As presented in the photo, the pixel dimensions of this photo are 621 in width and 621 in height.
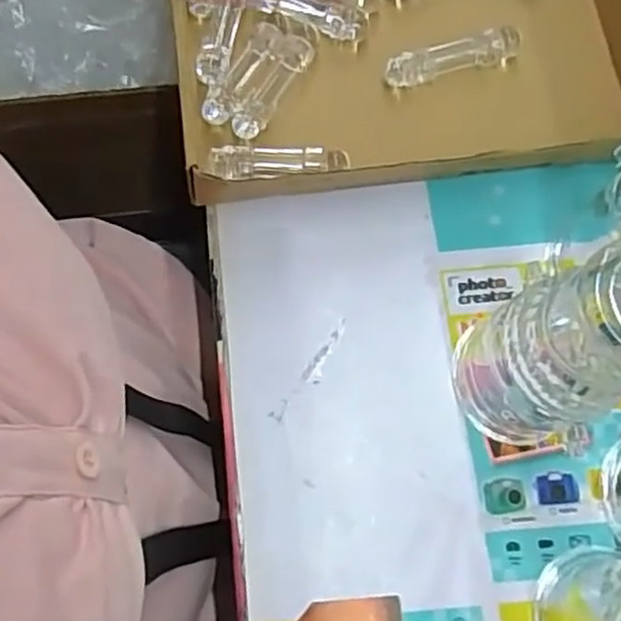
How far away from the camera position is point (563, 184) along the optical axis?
0.49 m

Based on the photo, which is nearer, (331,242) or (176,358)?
(331,242)

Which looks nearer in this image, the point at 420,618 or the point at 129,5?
the point at 420,618

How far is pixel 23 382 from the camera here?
26.3cm

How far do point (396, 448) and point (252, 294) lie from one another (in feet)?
0.43

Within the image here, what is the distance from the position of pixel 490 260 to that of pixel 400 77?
0.465 feet

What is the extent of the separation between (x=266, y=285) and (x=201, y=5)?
22.0cm

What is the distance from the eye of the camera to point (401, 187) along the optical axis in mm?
484

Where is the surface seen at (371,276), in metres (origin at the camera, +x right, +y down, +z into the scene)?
(0.039, -0.022, 0.468)

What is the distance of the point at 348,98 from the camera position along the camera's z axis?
0.52 meters

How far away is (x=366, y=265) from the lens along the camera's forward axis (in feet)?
1.54

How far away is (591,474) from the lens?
1.462 feet

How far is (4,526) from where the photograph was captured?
23.6 cm

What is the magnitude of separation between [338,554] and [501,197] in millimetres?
256

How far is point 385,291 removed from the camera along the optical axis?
1.532 feet

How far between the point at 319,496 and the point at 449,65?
30.4 cm

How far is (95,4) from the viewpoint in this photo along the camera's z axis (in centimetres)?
68.0

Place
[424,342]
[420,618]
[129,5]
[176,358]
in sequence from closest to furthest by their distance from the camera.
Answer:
[420,618], [424,342], [176,358], [129,5]

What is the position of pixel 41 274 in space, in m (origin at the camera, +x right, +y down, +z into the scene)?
(-0.114, -0.015, 0.288)

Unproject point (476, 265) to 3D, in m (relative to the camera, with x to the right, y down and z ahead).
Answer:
(0.107, -0.030, 0.477)

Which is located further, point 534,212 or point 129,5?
point 129,5

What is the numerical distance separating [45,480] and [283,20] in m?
0.37

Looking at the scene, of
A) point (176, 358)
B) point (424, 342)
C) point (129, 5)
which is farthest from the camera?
point (129, 5)
